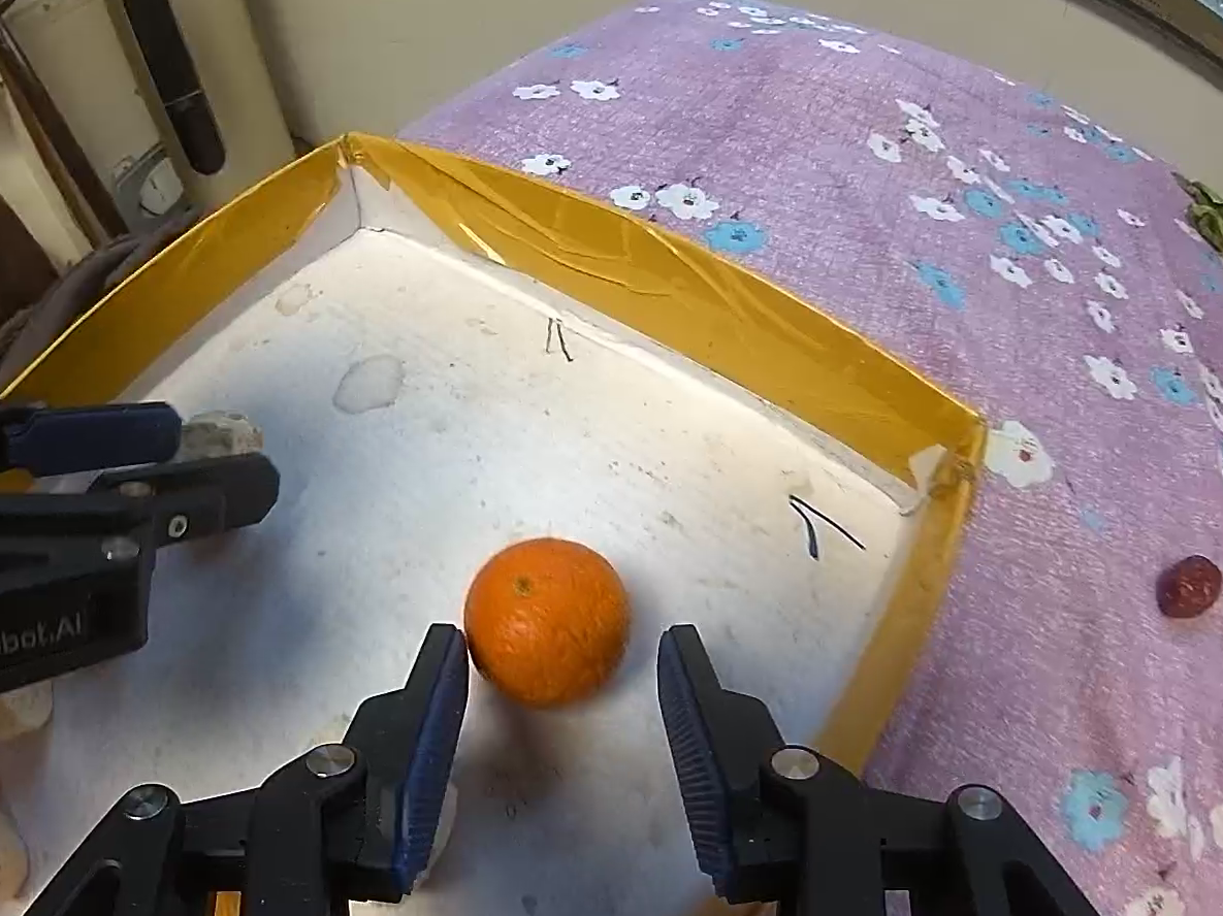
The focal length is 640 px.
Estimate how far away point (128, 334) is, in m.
0.172
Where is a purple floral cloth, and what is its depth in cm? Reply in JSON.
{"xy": [960, 216], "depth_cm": 23.0}
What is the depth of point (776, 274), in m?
0.210
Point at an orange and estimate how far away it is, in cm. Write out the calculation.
Pixel: (547, 611)
Endpoints: (546, 537), (546, 706)
Size in the image = 706 − 537 = 169 px
Physical size ≈ 3.4 cm
Distance = focal length × physical size ÷ size in the image = 640 × 3.4 ÷ 169 = 12.9 cm
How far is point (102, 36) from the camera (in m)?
1.009
